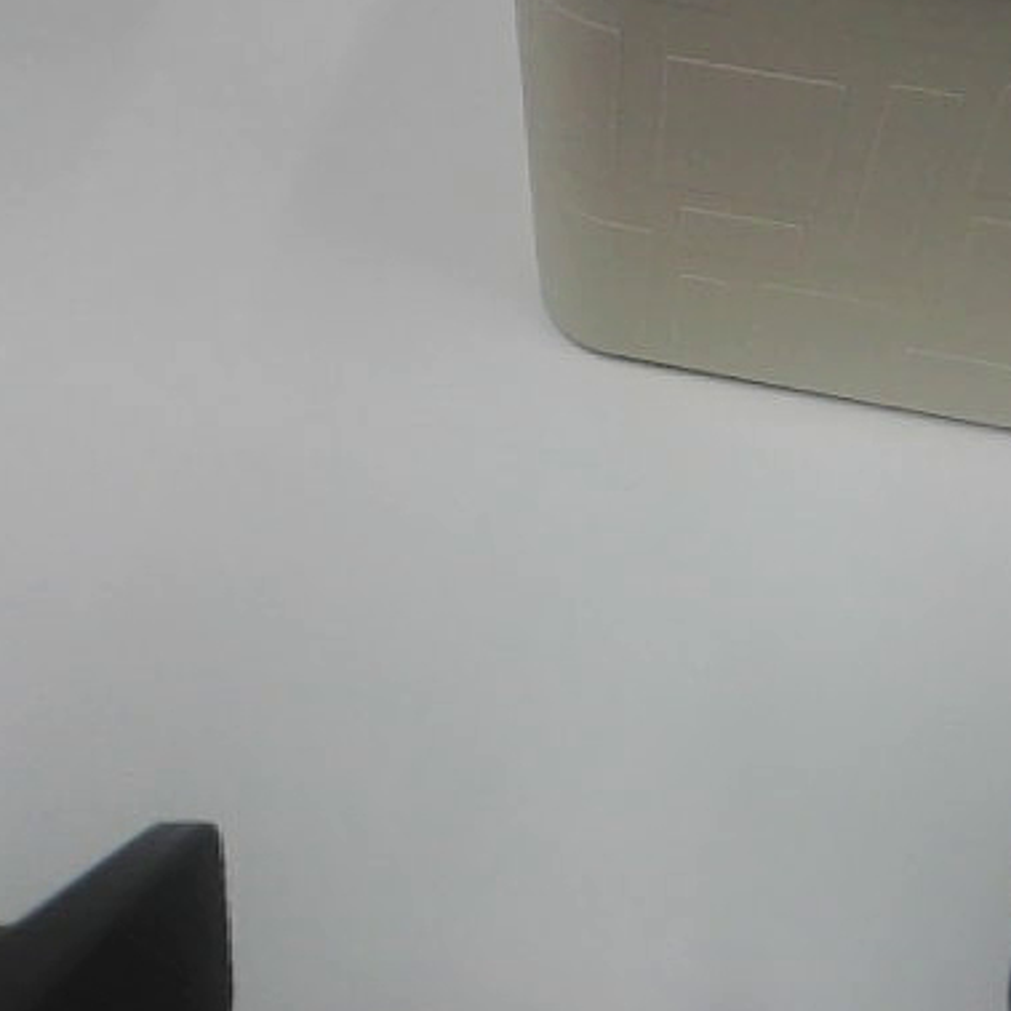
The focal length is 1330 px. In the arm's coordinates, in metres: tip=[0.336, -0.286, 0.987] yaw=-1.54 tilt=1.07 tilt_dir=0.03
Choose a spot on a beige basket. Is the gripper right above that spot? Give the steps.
Beige basket: pixel (972, 198)
Spot straight below the gripper: below the picture
Gap right in the picture: about 0.106 m
Gap up in the picture: about 0.278 m
Picture right, in the arm's axes = (cos(yaw), sin(yaw)) = (cos(-1.54), sin(-1.54)) = (0.031, -1.000)
Picture up, in the arm's axes = (-sin(yaw), cos(yaw)) = (1.000, 0.031)
Move = gap right * picture right + gap up * picture up = 0.106 * (0.031, -1.000) + 0.278 * (1.000, 0.031) = (0.281, -0.097) m
New position = tip + move = (0.336, -0.286) + (0.281, -0.097) = (0.617, -0.383) m
Distance to move = sqrt(0.281^2 + (-0.097)^2) = 0.297 m
Lined up (within 0.02 m)? 0.297 >= 0.02, so no
